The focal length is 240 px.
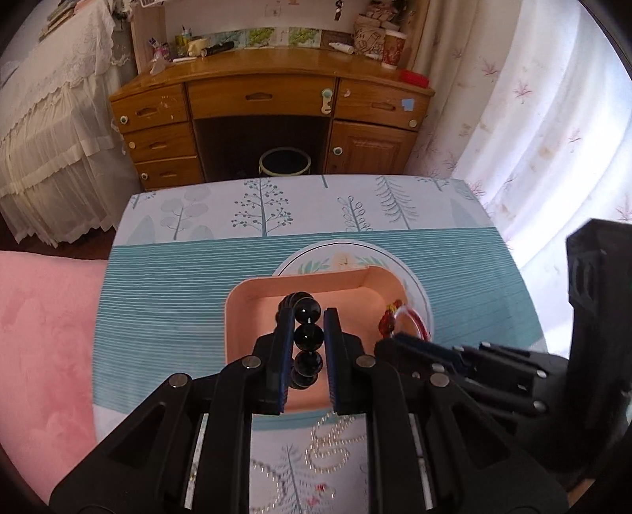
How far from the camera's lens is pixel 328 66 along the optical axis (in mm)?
639

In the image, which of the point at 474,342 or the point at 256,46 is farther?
the point at 256,46

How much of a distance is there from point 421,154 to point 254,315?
0.862m

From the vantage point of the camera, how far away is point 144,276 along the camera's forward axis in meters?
0.262

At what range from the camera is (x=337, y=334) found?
0.095 meters

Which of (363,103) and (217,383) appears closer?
(217,383)

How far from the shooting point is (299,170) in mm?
961

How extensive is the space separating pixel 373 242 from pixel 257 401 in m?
0.284

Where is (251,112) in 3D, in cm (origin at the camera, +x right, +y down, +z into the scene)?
(-19.7, -45.6, 70.4)

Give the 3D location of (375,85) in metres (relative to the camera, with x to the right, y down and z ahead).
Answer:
(0.211, -0.527, 0.640)

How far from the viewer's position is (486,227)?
36.9 cm

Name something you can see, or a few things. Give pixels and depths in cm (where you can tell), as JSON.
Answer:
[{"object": "red bracelet", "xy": [395, 316]}, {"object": "wooden desk", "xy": [273, 119], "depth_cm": 74.3}, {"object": "tree-print tablecloth", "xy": [178, 301], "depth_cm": 25.2}, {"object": "peach box", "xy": [257, 293], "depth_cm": 24.6}, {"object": "pearl necklace", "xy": [336, 451]}, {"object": "round mat", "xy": [415, 285], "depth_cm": 29.1}]

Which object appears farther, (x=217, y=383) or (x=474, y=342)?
(x=474, y=342)

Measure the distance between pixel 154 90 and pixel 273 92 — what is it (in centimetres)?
41.3

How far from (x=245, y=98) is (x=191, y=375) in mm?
771

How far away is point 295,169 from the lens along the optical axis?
959 mm

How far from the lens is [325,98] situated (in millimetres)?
681

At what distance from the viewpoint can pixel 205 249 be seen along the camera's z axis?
0.294 meters
